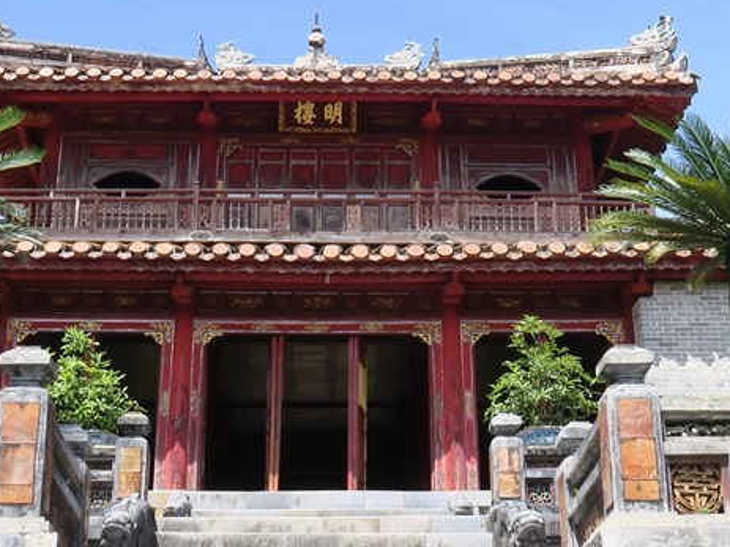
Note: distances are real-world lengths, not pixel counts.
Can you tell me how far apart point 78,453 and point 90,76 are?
756 centimetres

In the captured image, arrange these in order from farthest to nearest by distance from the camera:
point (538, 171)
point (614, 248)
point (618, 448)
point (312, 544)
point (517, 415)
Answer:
point (538, 171), point (614, 248), point (517, 415), point (312, 544), point (618, 448)

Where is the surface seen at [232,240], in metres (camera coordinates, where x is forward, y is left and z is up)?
(14.82, 1.59, 0.40)

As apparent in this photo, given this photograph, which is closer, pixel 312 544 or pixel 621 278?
pixel 312 544

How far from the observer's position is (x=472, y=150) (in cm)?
1660

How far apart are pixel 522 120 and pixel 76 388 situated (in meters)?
7.57

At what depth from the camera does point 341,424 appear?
1971 centimetres

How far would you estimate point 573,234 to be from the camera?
1518 centimetres

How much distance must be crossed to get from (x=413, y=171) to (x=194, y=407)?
4441mm

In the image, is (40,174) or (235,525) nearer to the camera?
(235,525)

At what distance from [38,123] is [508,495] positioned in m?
8.97

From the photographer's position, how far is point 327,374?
708 inches

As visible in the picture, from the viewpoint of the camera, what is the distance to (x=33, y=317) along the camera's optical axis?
14.7 meters

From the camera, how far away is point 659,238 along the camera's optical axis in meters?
12.2

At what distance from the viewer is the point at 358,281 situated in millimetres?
14371

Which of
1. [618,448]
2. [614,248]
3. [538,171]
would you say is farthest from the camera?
[538,171]

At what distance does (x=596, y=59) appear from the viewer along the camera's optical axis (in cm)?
1777

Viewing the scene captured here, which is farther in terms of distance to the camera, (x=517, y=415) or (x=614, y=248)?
(x=614, y=248)

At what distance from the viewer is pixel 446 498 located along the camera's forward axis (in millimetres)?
11887

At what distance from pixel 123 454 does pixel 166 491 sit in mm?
2099

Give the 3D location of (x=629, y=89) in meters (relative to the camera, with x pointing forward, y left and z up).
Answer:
(15.52, -3.31, 2.30)

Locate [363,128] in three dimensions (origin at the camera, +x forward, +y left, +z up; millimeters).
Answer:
(16545, 22, 1944)

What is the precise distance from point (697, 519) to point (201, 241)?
350 inches
